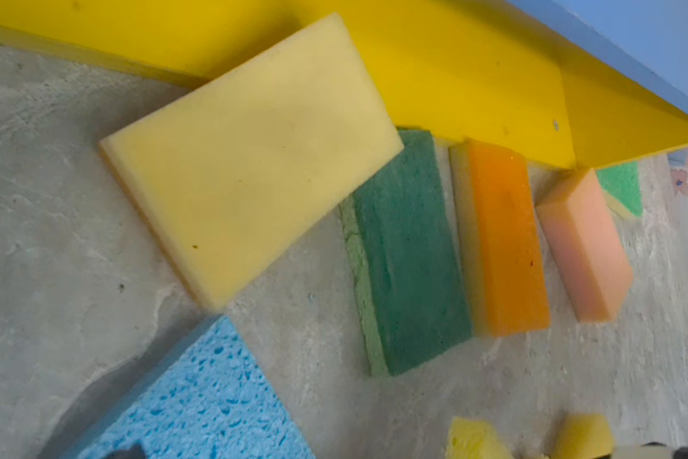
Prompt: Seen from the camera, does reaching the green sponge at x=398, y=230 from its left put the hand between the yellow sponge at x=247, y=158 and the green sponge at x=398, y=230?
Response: Yes

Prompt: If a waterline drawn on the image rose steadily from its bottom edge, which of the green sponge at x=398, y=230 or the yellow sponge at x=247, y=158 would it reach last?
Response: The yellow sponge

